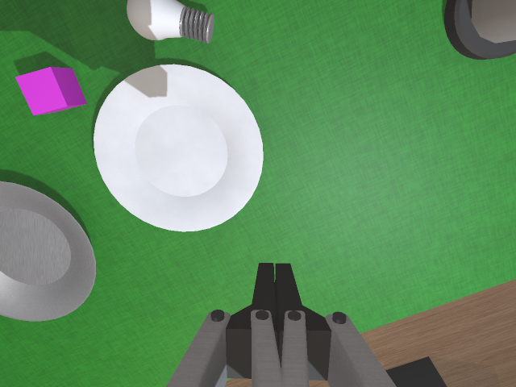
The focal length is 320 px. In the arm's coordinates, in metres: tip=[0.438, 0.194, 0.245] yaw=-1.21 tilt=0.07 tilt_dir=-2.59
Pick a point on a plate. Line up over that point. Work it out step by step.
Plate: pixel (178, 147)
Where the gripper would land: (266, 166)
Gap right in the image ≈ -0.096 m
Gap up in the image ≈ 0.022 m
Image right, in the arm's axes = (cos(yaw), sin(yaw)) = (cos(-1.21), sin(-1.21)) = (0.353, -0.936)
Image up, in the arm's axes = (-sin(yaw), cos(yaw)) = (0.936, 0.353)
Move = gap right × image right + gap up × image up = -0.096 × (0.353, -0.936) + 0.022 × (0.936, 0.353) = (-0.013, 0.098) m
Target = tip + move = (0.438, 0.194) + (-0.013, 0.098) = (0.425, 0.292) m
Distance to move = √((-0.013)² + 0.098²) = 0.099 m
Lined up already (within 0.02 m)? 0.099 ≥ 0.02, so no
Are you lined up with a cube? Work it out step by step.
Cube: pixel (51, 90)
Where the gripper would land: (266, 166)
Gap right in the image ≈ -0.204 m
Gap up in the image ≈ 0.083 m
Image right, in the arm's axes = (cos(yaw), sin(yaw)) = (cos(-1.21), sin(-1.21)) = (0.353, -0.936)
Image up, in the arm's axes = (-sin(yaw), cos(yaw)) = (0.936, 0.353)
Move = gap right × image right + gap up × image up = -0.204 × (0.353, -0.936) + 0.083 × (0.936, 0.353) = (0.006, 0.220) m
Target = tip + move = (0.438, 0.194) + (0.006, 0.220) = (0.444, 0.414) m
Distance to move = √(0.006² + 0.220²) = 0.220 m
Lined up (within 0.02 m)? 0.220 ≥ 0.02, so no
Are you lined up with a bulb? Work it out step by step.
Bulb: pixel (169, 20)
Where the gripper would land: (266, 166)
Gap right in the image ≈ -0.086 m
Gap up in the image ≈ 0.141 m
Image right, in the arm's axes = (cos(yaw), sin(yaw)) = (cos(-1.21), sin(-1.21)) = (0.353, -0.936)
Image up, in the arm's axes = (-sin(yaw), cos(yaw)) = (0.936, 0.353)
Move = gap right × image right + gap up × image up = -0.086 × (0.353, -0.936) + 0.141 × (0.936, 0.353) = (0.102, 0.130) m
Target = tip + move = (0.438, 0.194) + (0.102, 0.130) = (0.540, 0.324) m
Distance to move = √(0.102² + 0.130²) = 0.165 m
Lined up (within 0.02 m)? 0.165 ≥ 0.02, so no
